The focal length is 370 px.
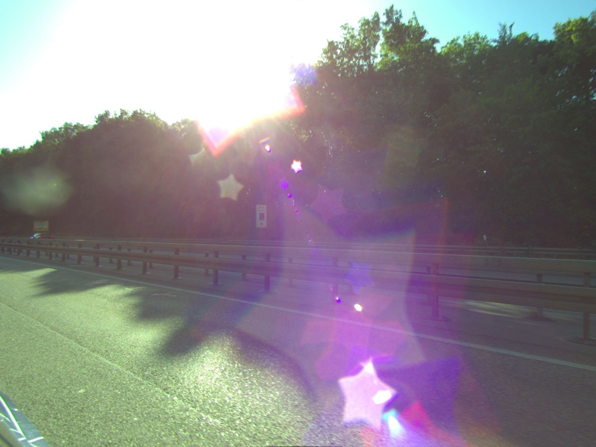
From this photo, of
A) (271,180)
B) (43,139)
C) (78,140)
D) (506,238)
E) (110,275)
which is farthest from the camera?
(43,139)

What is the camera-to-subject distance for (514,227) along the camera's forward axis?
20.0m

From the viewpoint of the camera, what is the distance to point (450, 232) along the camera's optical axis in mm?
22034

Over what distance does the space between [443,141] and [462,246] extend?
575cm

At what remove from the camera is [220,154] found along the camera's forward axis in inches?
1378

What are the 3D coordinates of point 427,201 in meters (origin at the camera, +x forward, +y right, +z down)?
(22.87, 8.00, -1.31)

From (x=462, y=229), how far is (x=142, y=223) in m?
37.4

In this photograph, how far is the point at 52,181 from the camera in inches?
2508

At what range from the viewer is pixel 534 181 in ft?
62.0

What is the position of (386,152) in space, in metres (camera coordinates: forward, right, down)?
(23.88, 5.71, -4.41)

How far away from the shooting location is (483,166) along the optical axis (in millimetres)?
20014

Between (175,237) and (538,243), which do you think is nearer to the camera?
(538,243)

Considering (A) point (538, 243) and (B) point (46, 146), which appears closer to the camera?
(A) point (538, 243)

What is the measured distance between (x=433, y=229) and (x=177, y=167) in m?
30.3

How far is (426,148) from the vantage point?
22.5m

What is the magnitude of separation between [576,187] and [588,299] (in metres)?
17.1

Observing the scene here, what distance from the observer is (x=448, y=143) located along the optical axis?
890 inches

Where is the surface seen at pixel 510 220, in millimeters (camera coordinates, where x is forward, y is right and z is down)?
(19870, 11422, -175)

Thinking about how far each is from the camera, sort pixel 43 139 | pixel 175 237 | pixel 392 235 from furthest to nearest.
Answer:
pixel 43 139 → pixel 175 237 → pixel 392 235

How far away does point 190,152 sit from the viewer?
44704 mm

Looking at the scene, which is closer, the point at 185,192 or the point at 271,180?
the point at 271,180

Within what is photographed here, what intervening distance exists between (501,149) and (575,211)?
4.80 meters

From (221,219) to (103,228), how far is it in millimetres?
27342
